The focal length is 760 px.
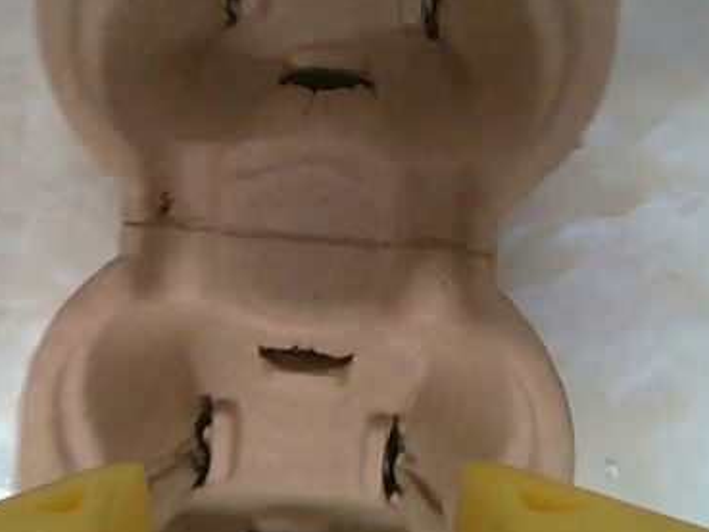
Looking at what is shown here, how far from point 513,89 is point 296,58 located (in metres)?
0.053

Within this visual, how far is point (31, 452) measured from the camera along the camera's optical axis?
142 mm

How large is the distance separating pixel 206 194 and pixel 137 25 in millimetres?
37

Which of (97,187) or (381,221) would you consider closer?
(381,221)

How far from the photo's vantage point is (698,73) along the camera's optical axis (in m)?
0.215

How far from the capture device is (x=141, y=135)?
0.463 feet

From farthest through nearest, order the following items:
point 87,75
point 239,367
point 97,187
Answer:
1. point 97,187
2. point 239,367
3. point 87,75

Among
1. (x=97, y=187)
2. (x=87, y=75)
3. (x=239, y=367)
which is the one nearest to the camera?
(x=87, y=75)

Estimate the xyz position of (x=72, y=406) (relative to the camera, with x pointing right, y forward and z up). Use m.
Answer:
(-0.054, 0.143, -0.027)

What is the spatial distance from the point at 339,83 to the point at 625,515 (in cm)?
12.0

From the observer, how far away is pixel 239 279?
14.5 cm

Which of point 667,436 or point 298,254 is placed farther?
point 667,436

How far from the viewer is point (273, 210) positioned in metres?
0.141

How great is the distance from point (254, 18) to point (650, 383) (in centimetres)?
15.2

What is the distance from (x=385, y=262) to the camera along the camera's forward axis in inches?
5.78

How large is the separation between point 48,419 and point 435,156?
0.090 m

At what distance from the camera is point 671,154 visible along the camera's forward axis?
0.218m

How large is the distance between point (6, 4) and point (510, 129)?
15.7 cm

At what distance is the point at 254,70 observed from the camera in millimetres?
172

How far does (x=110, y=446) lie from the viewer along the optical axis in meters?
0.148

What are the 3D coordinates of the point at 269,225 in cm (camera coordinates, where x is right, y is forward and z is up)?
(-1.6, 14.1, 0.8)

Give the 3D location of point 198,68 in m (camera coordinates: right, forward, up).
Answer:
(-0.035, 0.165, 0.044)

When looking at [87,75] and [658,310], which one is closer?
[87,75]
